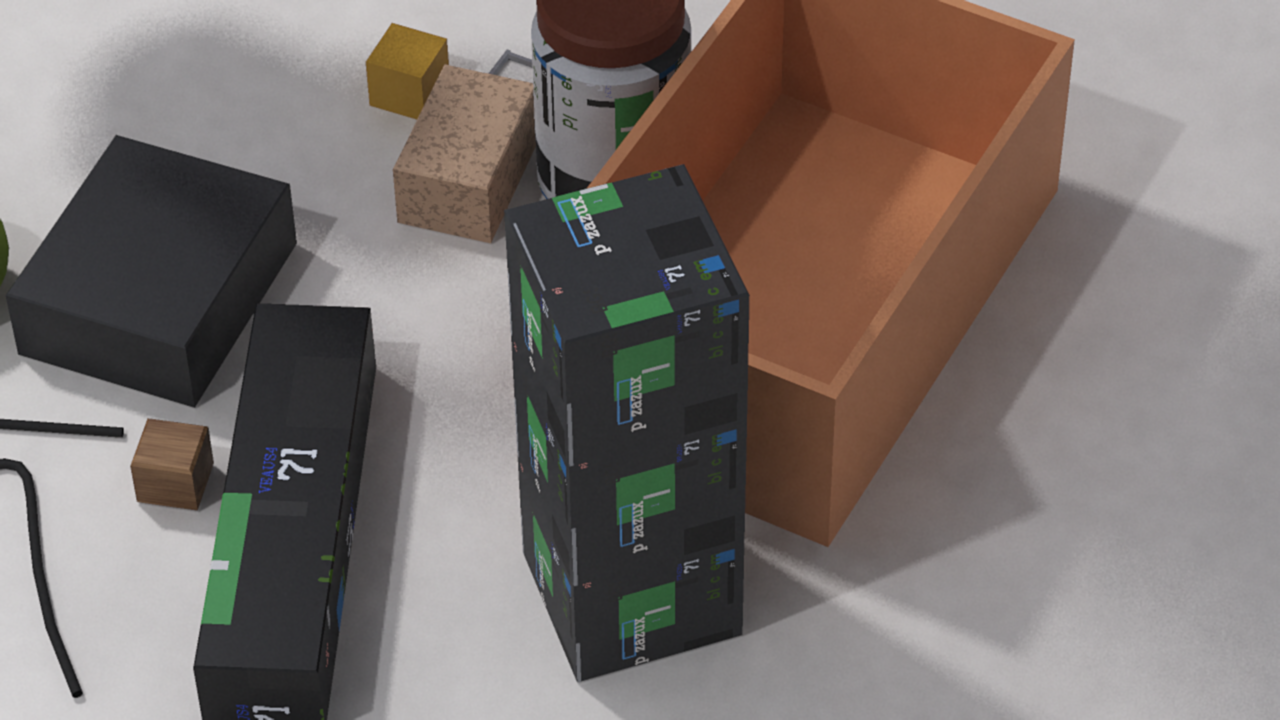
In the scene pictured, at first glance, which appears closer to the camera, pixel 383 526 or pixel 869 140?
pixel 383 526

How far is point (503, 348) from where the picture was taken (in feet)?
4.771

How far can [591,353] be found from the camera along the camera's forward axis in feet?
3.955

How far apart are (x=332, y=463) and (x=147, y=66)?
27.9cm

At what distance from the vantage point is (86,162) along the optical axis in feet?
5.008

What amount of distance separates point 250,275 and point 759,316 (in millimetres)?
209

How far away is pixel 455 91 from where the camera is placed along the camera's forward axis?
1.505 metres

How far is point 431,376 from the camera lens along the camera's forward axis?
1444 millimetres

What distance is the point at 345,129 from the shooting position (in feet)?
5.047

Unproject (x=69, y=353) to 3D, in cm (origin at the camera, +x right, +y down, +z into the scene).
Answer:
(-23.0, -0.3, 143.9)

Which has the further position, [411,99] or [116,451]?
[411,99]

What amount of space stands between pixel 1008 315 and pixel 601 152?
0.180 m

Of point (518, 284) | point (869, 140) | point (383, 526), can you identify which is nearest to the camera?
point (518, 284)

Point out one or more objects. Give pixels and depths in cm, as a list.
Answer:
- box (630, 418): 123.8 cm

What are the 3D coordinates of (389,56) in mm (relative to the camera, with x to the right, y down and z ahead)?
(-108, -130, 1530)

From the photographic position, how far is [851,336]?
145.3cm

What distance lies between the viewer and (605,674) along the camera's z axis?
1.344 meters

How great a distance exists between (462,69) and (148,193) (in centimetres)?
14.7
